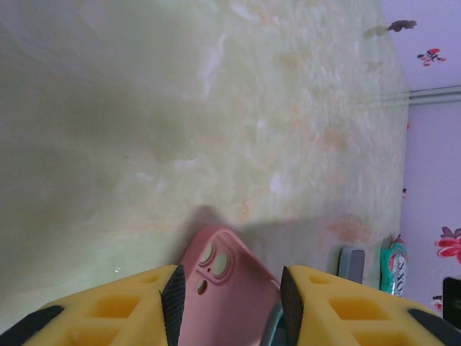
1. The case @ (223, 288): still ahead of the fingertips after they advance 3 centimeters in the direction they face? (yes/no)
Yes
